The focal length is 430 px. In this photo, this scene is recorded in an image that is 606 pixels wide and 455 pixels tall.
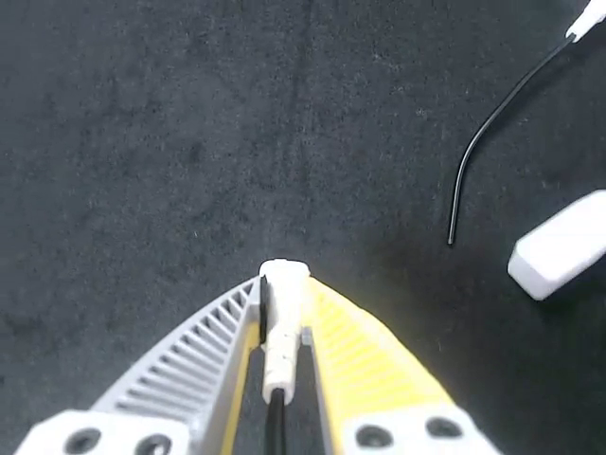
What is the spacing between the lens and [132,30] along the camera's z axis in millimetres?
261

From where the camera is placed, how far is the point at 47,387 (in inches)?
8.63

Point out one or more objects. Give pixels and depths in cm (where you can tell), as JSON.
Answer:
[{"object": "small white plastic plug", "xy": [282, 317]}, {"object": "loose black wire", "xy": [465, 159]}, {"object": "black cloth tabletop", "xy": [189, 141], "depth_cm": 24.1}]

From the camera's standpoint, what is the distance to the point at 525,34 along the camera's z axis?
23.3cm

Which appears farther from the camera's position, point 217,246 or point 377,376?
point 217,246

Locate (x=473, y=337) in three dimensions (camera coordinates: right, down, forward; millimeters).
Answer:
(85, 55, 204)

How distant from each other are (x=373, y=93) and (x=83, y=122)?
0.166 metres

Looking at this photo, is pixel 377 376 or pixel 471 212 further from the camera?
pixel 471 212

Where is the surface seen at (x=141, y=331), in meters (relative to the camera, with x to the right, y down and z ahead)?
(-0.077, 0.056, 0.221)

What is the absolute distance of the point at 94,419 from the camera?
72 mm

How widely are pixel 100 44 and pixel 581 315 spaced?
299mm

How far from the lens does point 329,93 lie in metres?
0.239

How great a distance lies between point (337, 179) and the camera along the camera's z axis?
8.95 inches

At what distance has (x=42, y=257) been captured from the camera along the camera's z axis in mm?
235

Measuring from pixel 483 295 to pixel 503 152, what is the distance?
0.074 meters

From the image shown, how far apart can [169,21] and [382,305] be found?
0.673 ft

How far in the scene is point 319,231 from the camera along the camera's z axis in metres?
0.222
